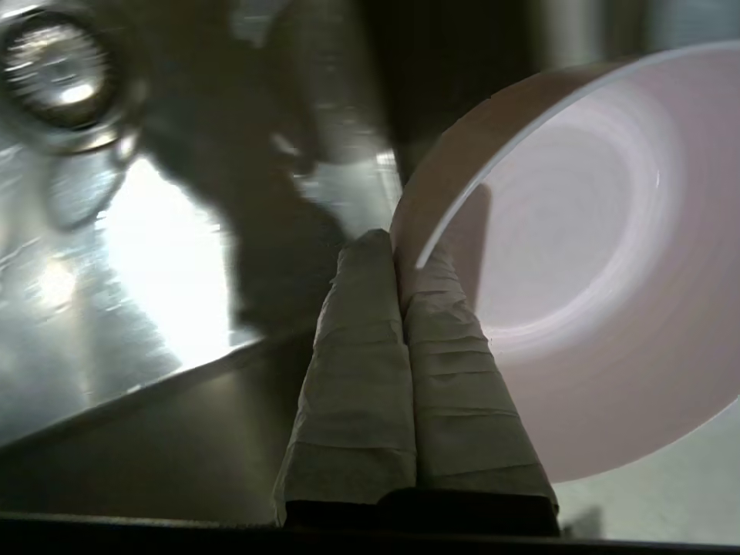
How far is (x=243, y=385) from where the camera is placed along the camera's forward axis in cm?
45.8

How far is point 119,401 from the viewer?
43.0cm

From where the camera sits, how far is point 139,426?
0.431 meters

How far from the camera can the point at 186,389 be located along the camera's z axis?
44.9cm

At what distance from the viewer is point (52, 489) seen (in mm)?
411

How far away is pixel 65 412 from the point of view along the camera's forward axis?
0.418 meters
